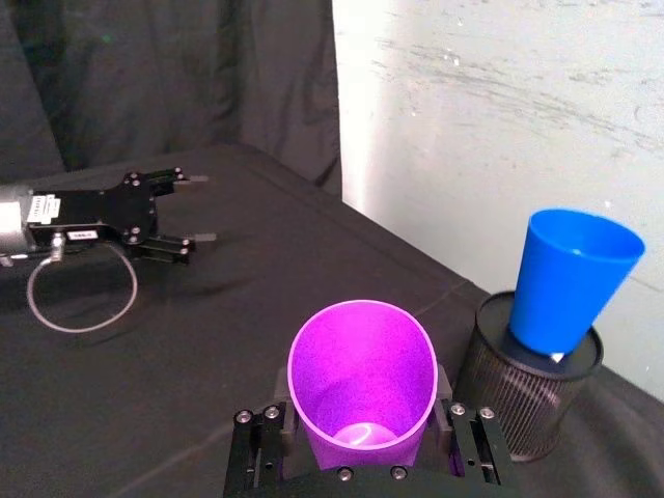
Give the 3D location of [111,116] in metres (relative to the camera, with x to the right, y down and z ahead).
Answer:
(-0.399, -0.241, 0.735)

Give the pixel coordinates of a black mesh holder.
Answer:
(519, 387)

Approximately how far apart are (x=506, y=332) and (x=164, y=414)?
27.2 cm

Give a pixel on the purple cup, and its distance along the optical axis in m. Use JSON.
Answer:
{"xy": [362, 379], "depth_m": 0.178}

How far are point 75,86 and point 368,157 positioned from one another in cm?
62.0

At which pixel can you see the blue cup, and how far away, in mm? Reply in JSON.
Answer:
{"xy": [568, 283], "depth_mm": 233}

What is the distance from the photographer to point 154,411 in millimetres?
330

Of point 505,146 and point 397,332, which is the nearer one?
point 397,332

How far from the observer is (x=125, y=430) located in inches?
12.44

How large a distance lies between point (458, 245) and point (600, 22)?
44.4cm

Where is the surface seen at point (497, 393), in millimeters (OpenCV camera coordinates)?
(116, 100, 283)

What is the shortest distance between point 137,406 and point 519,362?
29.5cm

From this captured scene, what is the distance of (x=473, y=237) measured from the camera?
0.81 metres

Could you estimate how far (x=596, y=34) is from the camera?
1.762 ft

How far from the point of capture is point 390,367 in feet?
0.56

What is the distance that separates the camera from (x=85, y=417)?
32.3 cm

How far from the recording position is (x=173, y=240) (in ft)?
1.20

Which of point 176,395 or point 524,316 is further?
point 176,395

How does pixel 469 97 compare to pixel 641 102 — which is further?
pixel 469 97

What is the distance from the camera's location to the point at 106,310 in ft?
1.38
